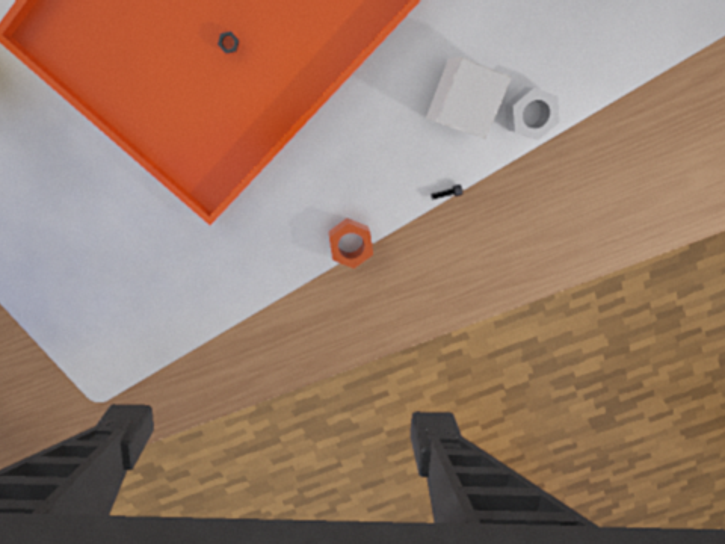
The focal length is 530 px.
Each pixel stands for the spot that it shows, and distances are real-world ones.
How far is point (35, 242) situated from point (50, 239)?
1.2cm

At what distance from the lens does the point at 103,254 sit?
0.41 metres

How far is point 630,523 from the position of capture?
1.62 m

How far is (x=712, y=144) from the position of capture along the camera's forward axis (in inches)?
16.71

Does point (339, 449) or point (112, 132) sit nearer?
point (112, 132)

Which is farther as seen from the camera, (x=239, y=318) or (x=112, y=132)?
(x=239, y=318)

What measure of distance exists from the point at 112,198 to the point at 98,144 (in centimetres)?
4.1

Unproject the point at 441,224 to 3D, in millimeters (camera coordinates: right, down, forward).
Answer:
(62, -38, 426)

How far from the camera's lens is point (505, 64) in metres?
0.39

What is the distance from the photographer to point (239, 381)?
0.46m

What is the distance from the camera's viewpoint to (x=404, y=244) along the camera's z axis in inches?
16.87

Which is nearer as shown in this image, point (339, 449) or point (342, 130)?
point (342, 130)

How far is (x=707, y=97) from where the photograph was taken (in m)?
0.41

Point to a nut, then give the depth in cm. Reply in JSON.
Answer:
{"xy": [221, 43], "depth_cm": 35.5}

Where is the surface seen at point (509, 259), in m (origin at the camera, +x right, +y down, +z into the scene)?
(0.120, -0.010, 0.442)

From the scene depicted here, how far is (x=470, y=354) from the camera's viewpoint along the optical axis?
54.05 inches

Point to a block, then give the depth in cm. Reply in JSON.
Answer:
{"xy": [468, 97], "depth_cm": 35.9}

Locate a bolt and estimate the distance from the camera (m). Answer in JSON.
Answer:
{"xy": [447, 192], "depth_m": 0.409}

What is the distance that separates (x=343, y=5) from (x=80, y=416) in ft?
1.31

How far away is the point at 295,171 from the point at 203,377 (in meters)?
0.20
